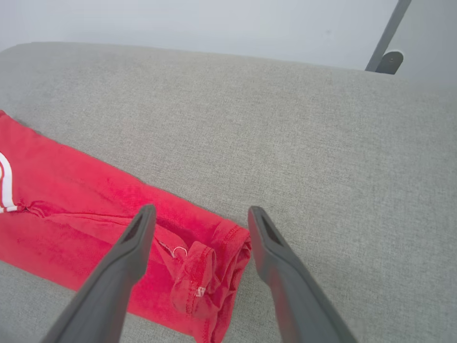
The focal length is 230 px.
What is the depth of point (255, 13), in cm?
49.9
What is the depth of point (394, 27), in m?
0.459
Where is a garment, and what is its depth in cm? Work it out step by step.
Location: (37, 205)
Endpoints: (60, 283), (107, 164)
Span in pixels = √((107 - 60)² + (283 - 164)²) = 128 px
Actual span ≈ 14.0 cm
Depth = focal length × actual span / span in pixels = 230 × 14.0 / 128 = 25.2 cm
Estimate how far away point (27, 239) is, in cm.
26.0
